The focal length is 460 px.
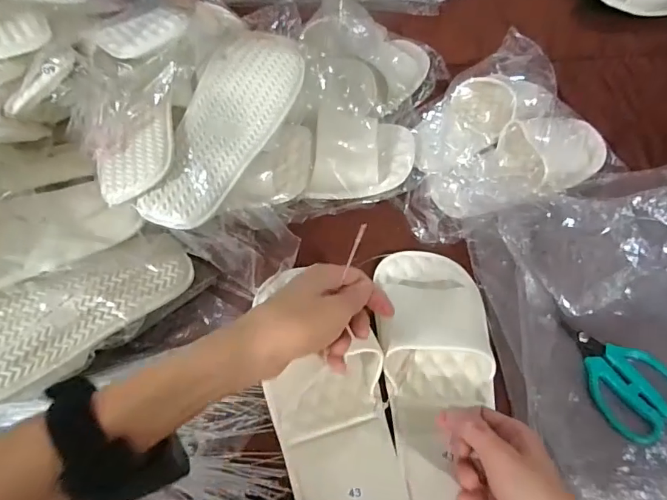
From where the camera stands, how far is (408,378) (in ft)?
1.384

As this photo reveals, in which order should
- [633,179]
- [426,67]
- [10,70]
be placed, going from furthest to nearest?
[426,67]
[633,179]
[10,70]

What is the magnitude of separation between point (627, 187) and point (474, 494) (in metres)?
0.407

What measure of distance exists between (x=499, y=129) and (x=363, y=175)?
19.6 cm

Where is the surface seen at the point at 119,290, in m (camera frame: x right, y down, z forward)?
(-0.202, 0.039, 0.442)

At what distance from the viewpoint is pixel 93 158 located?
1.420 feet

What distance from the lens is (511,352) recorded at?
0.424 meters

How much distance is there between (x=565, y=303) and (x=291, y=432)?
30.0cm

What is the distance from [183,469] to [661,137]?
0.704m

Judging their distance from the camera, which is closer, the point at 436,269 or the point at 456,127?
the point at 436,269

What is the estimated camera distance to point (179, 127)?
44.2 cm

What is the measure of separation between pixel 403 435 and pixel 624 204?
1.135 feet

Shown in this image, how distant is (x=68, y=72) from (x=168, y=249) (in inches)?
7.40

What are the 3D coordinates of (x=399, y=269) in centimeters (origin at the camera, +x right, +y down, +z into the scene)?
(7.2, 2.2, 49.1)

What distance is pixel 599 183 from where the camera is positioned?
1.782 feet

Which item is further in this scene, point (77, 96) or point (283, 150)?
point (283, 150)

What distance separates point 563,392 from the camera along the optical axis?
406mm

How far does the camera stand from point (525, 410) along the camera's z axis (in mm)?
398

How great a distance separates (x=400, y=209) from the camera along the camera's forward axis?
0.534 m

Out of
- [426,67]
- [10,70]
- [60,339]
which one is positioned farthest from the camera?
[426,67]

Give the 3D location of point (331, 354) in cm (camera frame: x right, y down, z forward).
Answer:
(-0.1, 7.6, 33.0)

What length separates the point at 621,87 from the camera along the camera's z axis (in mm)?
677

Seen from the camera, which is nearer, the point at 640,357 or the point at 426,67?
the point at 640,357
